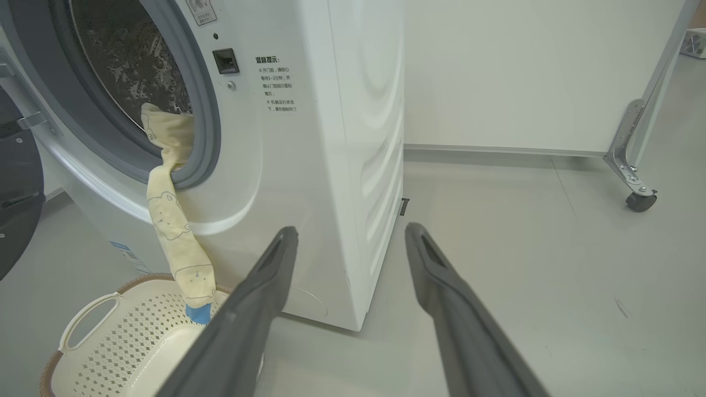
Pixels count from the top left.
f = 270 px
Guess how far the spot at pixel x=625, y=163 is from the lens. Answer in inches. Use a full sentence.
The spot at pixel x=625, y=163 sits 29.0 inches from the camera.
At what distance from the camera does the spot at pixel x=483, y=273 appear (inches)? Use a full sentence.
The spot at pixel x=483, y=273 sits 23.1 inches from the camera.
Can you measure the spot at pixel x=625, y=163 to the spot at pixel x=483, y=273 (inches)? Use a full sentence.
The real-world distance between the spot at pixel x=625, y=163 and the spot at pixel x=483, y=273 is approximately 22.1 inches.
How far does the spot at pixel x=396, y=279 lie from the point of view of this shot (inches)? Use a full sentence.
From the lens, the spot at pixel x=396, y=279 is about 23.4 inches away.
